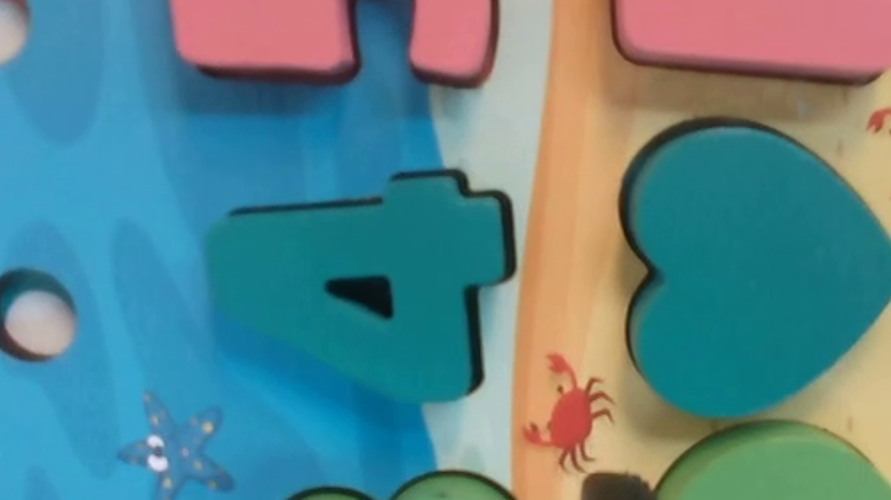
Locate a teal heart with one point. Answer in JSON. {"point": [753, 273]}
